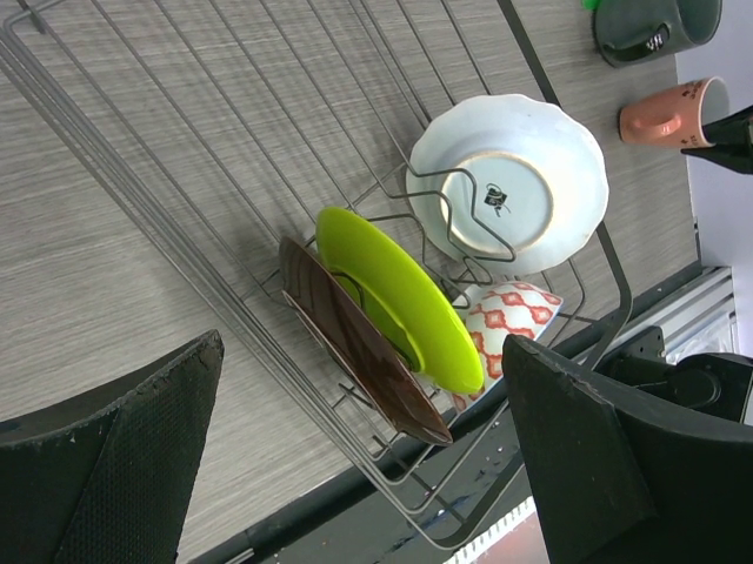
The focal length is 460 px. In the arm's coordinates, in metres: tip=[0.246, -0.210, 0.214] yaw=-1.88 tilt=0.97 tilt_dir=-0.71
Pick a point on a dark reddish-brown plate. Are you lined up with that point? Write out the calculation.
Dark reddish-brown plate: at (322, 302)
Spot straight below the gripper: (228, 306)
Gap right in the picture: about 0.025 m
Gap up in the picture: about 0.007 m
Picture right, in the arm's axes = (cos(yaw), sin(yaw)) = (cos(-1.88), sin(-1.88)) = (-0.304, -0.953)
Picture up, in the arm's axes = (-sin(yaw), cos(yaw)) = (0.953, -0.304)
Move = gap right * picture right + gap up * picture up = 0.025 * (-0.304, -0.953) + 0.007 * (0.953, -0.304) = (-0.001, -0.026) m
Target = tip + move = (0.246, -0.210) + (-0.001, -0.026) = (0.245, -0.236) m
Distance to move = sqrt((-0.001)^2 + (-0.026)^2) = 0.026 m
Lined up (within 0.02 m)? 0.026 >= 0.02, so no
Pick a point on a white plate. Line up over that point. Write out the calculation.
White plate: at (534, 161)
Spot straight below the gripper: (228, 306)
Gap right in the picture: about 0.174 m
Gap up in the picture: about 0.097 m
Picture right, in the arm's axes = (cos(yaw), sin(yaw)) = (cos(-1.88), sin(-1.88)) = (-0.304, -0.953)
Picture up, in the arm's axes = (-sin(yaw), cos(yaw)) = (0.953, -0.304)
Move = gap right * picture right + gap up * picture up = 0.174 * (-0.304, -0.953) + 0.097 * (0.953, -0.304) = (0.040, -0.195) m
Target = tip + move = (0.246, -0.210) + (0.040, -0.195) = (0.286, -0.405) m
Distance to move = sqrt(0.040^2 + (-0.195)^2) = 0.199 m
Already lined up (within 0.02 m)? 0.199 >= 0.02, so no
